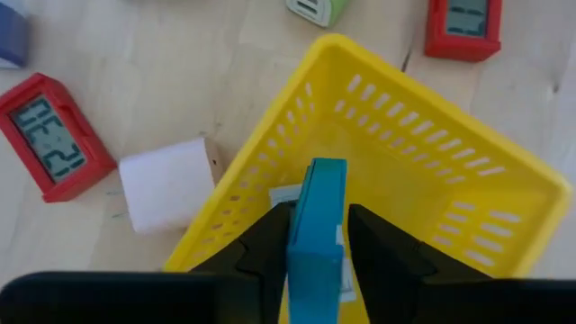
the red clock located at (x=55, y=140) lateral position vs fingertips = 13.6 cm left
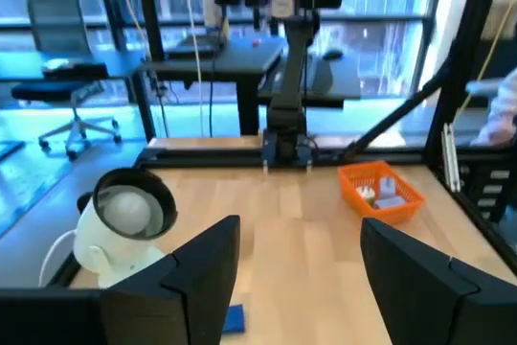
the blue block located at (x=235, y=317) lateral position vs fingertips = 6.0 cm left
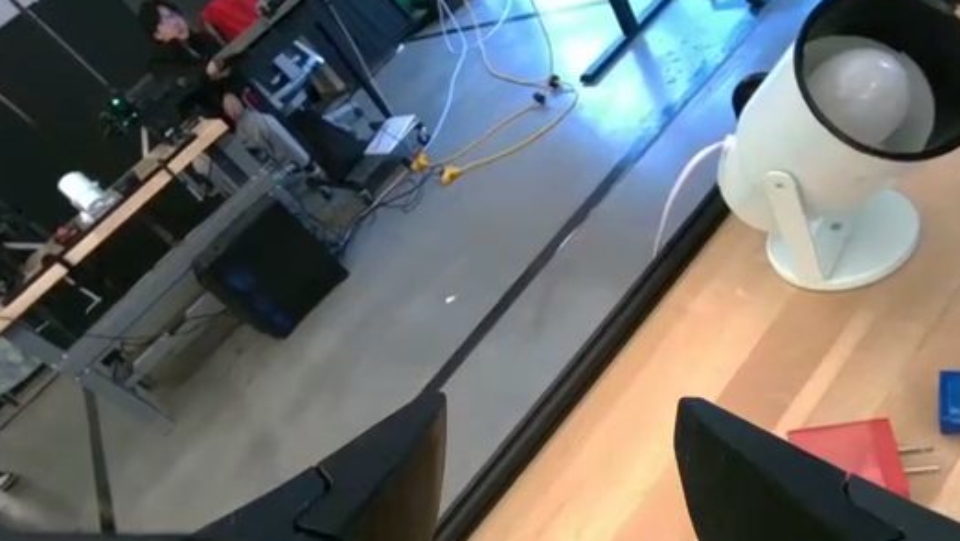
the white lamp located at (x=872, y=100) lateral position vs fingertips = 20.4 cm right
